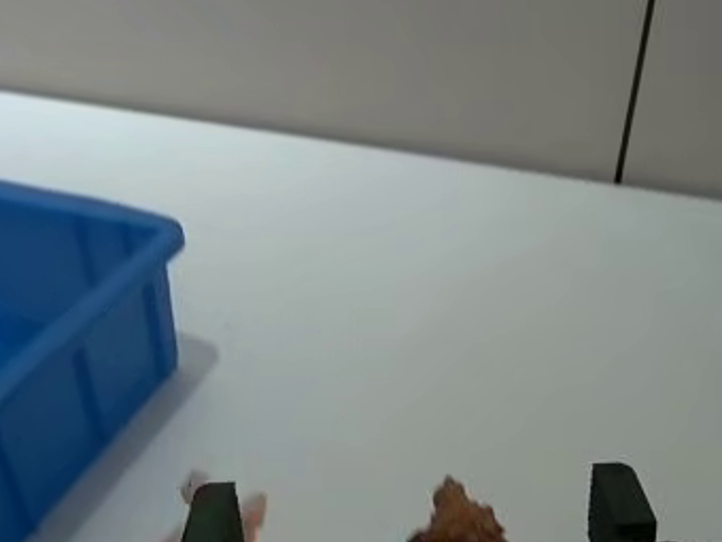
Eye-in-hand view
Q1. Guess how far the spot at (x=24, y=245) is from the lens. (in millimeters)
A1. 390 millimeters, roughly.

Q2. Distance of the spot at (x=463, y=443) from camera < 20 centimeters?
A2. no

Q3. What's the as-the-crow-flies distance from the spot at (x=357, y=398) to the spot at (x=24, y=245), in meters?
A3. Just about 0.169 meters.

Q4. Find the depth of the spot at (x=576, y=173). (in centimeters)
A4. Close to 55.2 centimeters.

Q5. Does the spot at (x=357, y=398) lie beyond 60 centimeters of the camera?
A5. no

